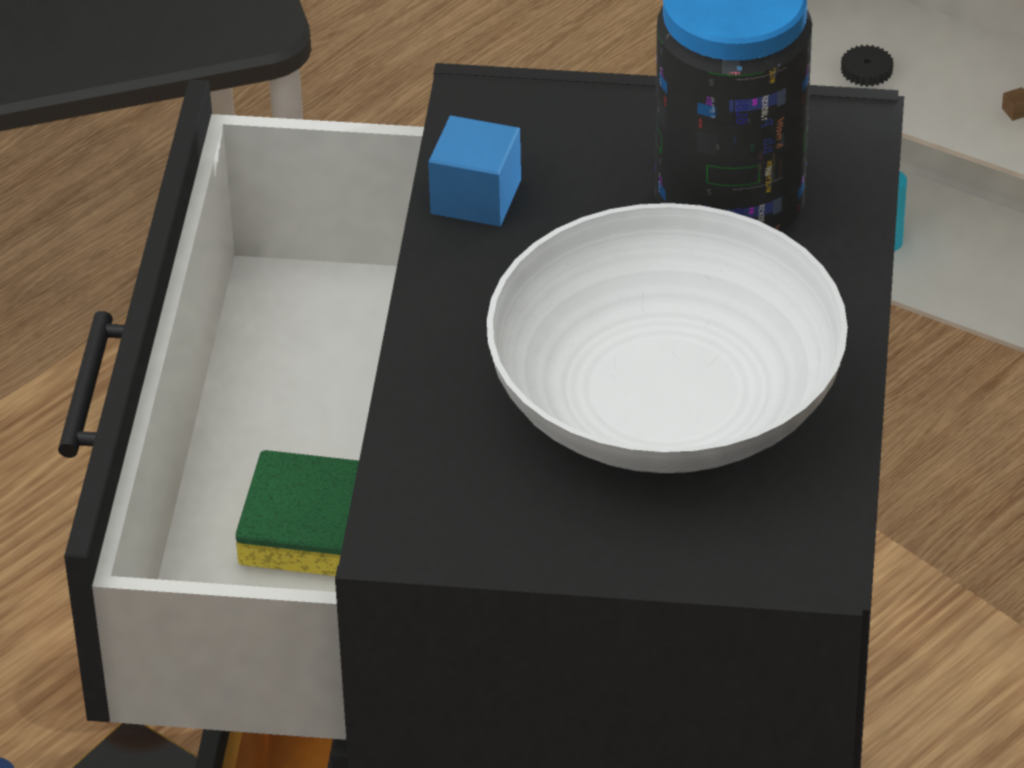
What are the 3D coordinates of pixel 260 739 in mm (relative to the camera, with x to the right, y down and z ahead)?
(-163, 230, 2636)

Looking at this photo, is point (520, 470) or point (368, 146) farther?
point (368, 146)

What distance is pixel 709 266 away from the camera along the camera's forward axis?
2.152 meters

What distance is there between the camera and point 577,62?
4.318 metres

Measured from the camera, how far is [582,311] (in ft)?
7.032

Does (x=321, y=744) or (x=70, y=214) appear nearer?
(x=321, y=744)

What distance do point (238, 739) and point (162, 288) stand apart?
435 mm

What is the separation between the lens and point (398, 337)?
2151mm

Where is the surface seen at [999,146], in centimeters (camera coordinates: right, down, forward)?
(46.4, -22.6, 386.9)

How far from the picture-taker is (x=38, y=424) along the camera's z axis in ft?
9.577

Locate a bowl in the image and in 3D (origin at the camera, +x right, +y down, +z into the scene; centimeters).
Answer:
(666, 336), at (8.1, -2.5, 214.2)

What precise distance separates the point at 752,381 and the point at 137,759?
72.2cm

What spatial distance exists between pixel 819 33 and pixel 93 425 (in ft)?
4.228

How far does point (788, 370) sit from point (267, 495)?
308mm

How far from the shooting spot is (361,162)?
2339 mm

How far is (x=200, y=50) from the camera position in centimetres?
362.5

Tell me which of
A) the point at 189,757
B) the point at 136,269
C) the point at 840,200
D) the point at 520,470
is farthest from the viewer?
the point at 136,269

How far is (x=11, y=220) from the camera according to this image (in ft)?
13.633
